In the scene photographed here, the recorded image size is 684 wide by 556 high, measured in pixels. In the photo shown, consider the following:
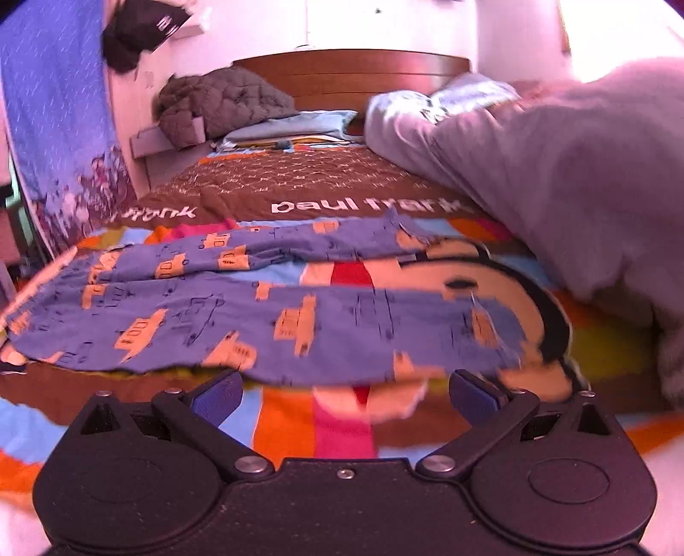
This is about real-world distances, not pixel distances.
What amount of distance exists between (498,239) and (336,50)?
1709 mm

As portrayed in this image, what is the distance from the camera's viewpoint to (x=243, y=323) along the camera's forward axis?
306 millimetres

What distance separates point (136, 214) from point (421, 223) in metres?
0.626

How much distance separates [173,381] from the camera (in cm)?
22.1

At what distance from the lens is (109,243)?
495mm

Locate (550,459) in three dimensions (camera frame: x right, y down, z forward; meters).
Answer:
(0.043, 0.034, 0.050)

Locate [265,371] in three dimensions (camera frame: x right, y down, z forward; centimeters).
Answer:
(-6.3, 6.1, 24.1)

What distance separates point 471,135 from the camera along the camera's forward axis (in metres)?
0.533

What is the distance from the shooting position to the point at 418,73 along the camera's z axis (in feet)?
5.067

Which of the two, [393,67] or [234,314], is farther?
[393,67]

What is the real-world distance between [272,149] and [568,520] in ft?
4.972

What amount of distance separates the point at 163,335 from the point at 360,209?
42.8cm

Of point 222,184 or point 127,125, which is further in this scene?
point 127,125

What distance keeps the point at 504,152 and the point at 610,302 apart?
258 millimetres

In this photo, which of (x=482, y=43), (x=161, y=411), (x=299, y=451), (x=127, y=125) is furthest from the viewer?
(x=482, y=43)

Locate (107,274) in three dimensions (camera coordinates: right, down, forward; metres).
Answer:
(-0.325, -0.027, 0.346)

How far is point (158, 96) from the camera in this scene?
1.362 metres

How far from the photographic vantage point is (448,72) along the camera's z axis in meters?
1.538

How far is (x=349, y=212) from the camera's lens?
0.576m

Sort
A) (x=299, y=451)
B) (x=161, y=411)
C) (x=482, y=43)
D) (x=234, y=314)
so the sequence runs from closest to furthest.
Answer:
(x=161, y=411) < (x=299, y=451) < (x=234, y=314) < (x=482, y=43)

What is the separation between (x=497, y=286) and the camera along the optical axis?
14.37 inches

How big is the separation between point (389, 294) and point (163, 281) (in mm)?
282

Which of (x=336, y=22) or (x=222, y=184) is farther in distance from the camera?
(x=336, y=22)
